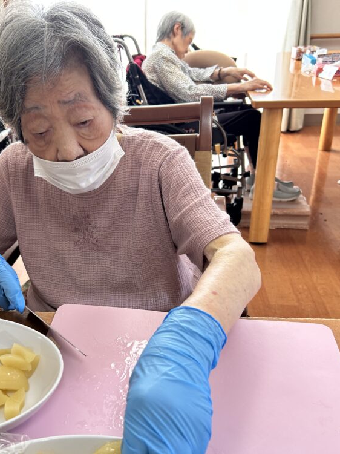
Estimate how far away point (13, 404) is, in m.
0.620
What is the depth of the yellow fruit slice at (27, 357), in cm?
71.1
